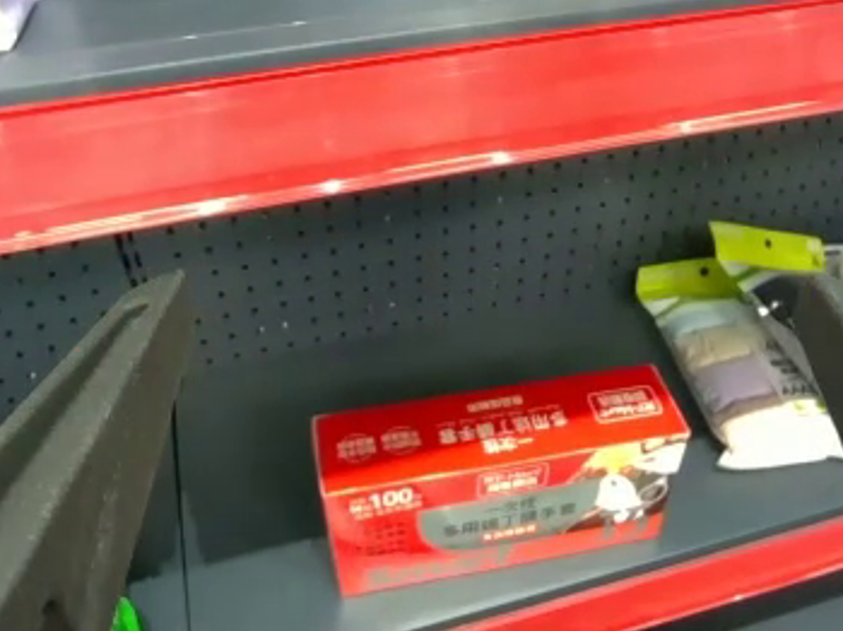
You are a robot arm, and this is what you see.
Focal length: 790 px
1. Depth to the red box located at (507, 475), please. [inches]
19.4in.
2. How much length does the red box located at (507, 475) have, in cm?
23.2cm.
